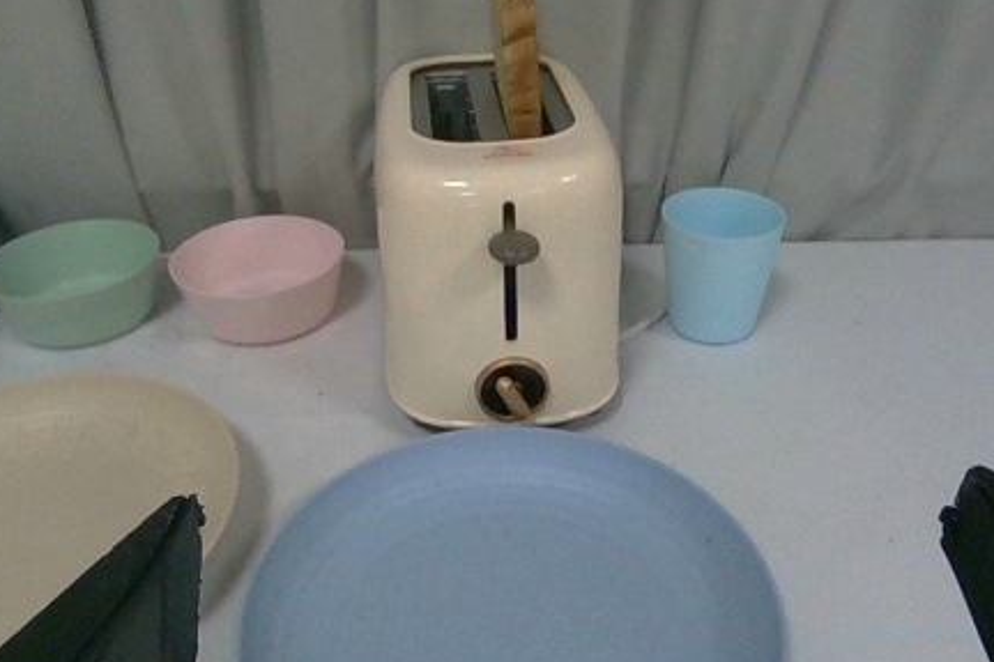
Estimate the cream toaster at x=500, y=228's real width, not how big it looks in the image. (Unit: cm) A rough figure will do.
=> 12 cm
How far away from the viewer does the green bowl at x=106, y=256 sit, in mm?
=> 677 mm
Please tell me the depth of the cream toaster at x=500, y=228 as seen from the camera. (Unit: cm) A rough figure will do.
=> 45 cm
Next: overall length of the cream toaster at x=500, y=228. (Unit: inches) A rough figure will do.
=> 8 in
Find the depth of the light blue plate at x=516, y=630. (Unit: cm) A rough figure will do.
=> 40 cm
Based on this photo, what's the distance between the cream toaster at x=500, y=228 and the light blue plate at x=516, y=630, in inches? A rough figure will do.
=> 7 in
